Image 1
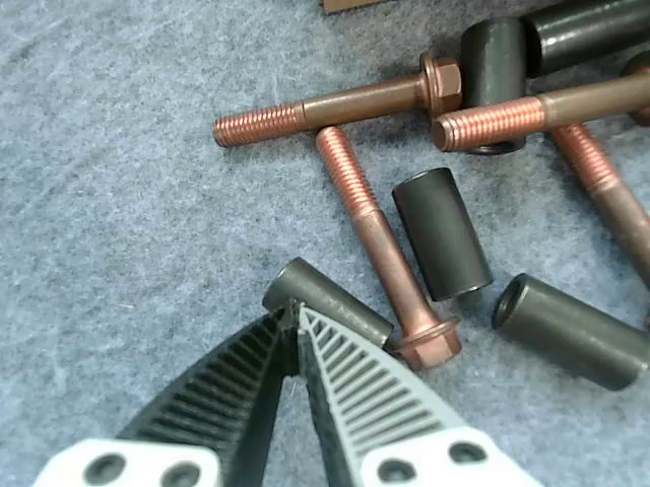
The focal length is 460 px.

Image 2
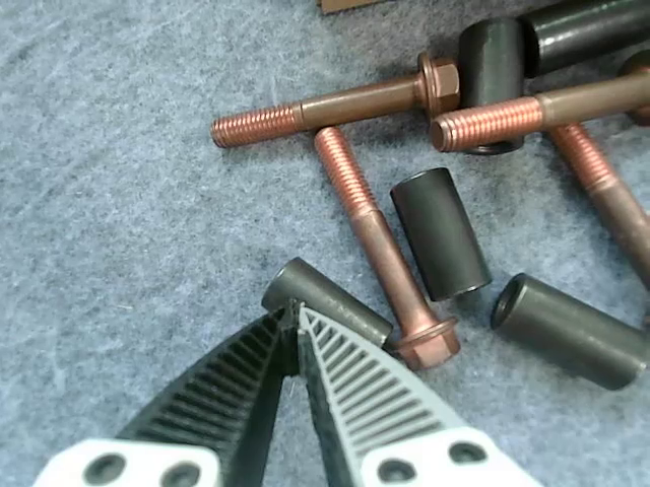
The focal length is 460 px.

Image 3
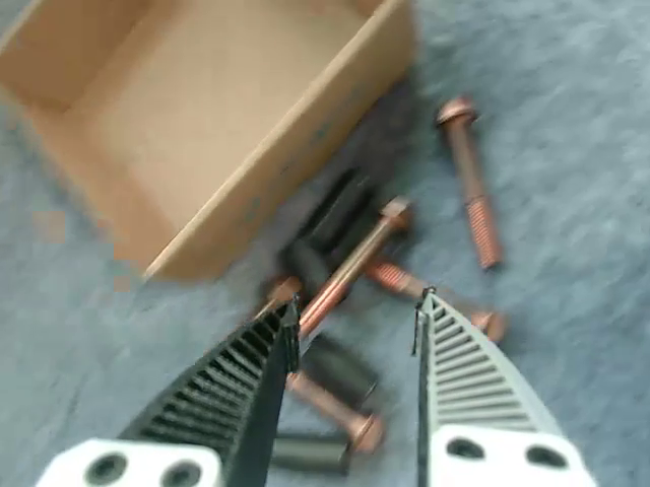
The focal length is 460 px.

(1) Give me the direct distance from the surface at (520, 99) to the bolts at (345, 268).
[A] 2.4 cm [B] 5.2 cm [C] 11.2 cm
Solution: C
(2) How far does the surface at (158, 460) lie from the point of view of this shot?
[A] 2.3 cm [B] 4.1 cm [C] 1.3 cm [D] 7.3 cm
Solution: D
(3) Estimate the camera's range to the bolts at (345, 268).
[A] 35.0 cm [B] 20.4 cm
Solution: B
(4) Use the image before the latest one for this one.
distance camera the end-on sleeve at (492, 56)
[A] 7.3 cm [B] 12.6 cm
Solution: B
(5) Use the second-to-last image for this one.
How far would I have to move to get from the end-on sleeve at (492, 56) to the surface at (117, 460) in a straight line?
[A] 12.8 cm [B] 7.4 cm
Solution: A
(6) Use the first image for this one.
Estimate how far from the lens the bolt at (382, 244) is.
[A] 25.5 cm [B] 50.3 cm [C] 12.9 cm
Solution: C
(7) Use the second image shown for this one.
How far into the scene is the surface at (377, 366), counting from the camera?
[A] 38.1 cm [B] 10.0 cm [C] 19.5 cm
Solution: B
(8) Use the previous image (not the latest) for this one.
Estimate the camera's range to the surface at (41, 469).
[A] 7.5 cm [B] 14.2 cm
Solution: B
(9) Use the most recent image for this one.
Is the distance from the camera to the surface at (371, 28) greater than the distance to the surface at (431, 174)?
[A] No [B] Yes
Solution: A
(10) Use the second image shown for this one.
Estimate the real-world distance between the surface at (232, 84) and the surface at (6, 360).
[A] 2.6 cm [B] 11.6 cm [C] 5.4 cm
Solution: B
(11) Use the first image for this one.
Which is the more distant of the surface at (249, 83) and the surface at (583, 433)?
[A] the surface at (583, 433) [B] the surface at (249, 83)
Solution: B
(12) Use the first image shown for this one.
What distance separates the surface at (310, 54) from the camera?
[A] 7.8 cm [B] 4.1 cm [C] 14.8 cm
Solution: C
